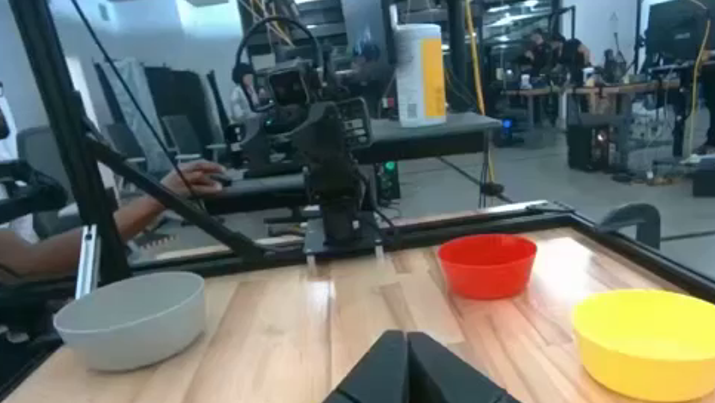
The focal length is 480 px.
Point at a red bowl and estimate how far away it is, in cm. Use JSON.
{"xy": [493, 251], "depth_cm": 61.3}
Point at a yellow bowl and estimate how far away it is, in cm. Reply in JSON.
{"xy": [660, 338], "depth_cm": 41.5}
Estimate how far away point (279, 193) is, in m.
1.13
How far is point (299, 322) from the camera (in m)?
0.56
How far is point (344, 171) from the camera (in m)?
0.71
